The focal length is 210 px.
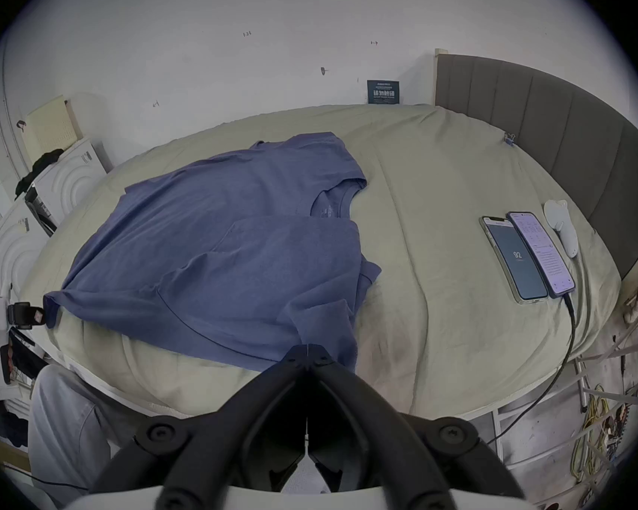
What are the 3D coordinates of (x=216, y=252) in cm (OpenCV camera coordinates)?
(-12.6, -0.4, 24.2)

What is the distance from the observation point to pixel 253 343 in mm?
170

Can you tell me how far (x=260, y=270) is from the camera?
0.718 feet

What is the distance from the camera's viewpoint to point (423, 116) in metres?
0.577

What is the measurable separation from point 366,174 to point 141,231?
433 millimetres

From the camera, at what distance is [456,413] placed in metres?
0.124

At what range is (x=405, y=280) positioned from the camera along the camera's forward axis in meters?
0.210

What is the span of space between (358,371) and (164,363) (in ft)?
0.648

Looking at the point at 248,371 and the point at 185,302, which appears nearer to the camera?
the point at 248,371

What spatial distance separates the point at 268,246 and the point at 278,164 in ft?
0.720

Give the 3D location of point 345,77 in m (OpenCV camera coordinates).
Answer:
(0.149, -0.905, 0.828)

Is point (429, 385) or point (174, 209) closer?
point (429, 385)

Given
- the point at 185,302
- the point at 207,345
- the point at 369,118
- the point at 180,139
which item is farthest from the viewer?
the point at 180,139

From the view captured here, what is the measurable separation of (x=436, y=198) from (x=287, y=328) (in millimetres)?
287

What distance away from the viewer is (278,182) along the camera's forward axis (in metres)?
0.338

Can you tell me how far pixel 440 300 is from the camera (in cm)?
19.1

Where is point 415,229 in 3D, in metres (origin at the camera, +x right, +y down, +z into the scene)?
(0.125, -0.033, 0.257)

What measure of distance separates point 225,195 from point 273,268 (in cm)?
20.2

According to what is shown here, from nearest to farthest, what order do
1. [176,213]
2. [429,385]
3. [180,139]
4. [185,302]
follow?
1. [429,385]
2. [185,302]
3. [176,213]
4. [180,139]

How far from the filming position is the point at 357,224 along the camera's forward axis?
0.883 ft

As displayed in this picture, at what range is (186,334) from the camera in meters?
0.179

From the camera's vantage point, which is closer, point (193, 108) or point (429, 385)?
point (429, 385)

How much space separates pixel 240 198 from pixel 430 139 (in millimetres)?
466
